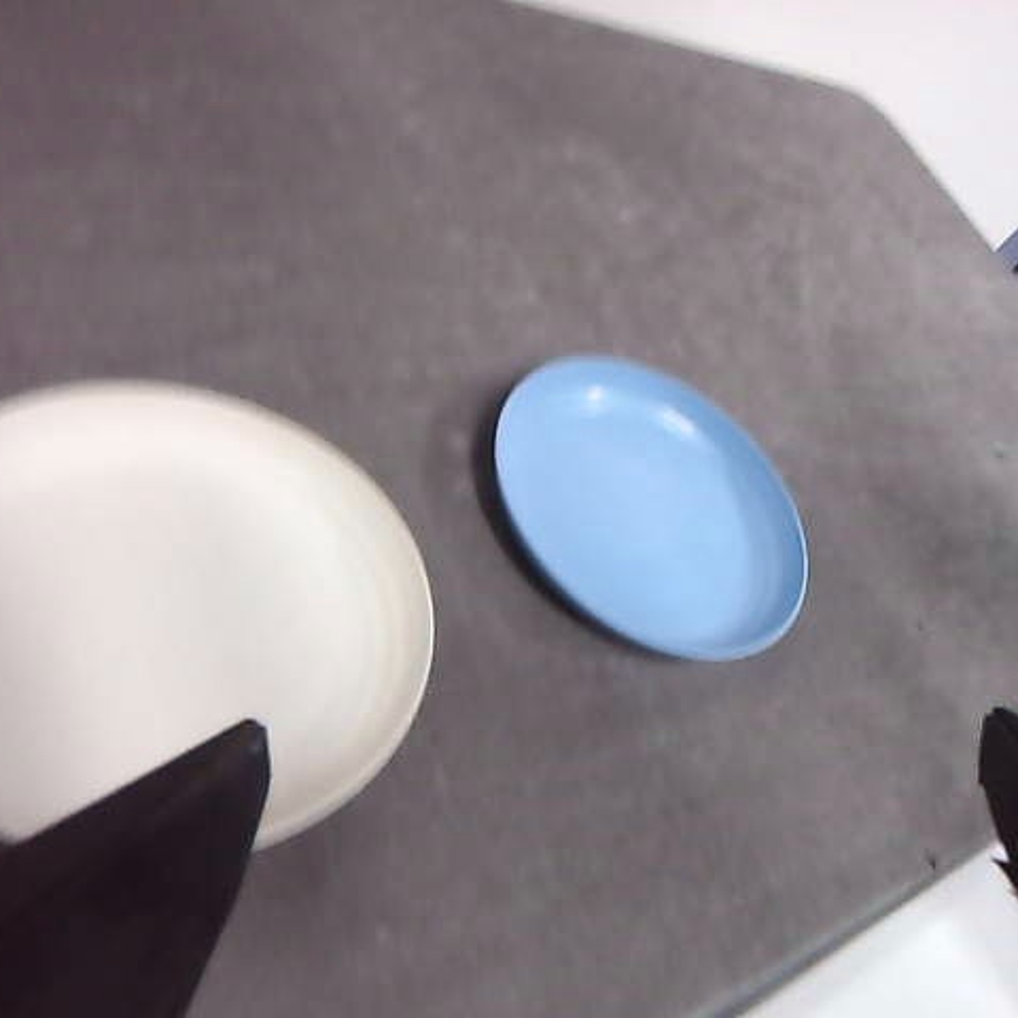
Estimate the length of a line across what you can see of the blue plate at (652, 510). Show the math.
Real size ~ 19.8 cm
Opposite edges: (522, 380), (779, 637)
Size in pixels = sqrt((779 - 522)**2 + (637 - 380)**2) = 363 px
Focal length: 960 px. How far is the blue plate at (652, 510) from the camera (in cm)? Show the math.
Distance from the camera = focal length * real size / size in pixels = 960 * 19.8 / 363 = 52.4 cm
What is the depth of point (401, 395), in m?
0.513
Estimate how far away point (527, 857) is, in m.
0.402
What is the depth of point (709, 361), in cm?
68.1
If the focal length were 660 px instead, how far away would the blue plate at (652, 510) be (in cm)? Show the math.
Distance from the camera = focal length * real size / size in pixels = 660 * 19.8 / 363 = 36.0 cm
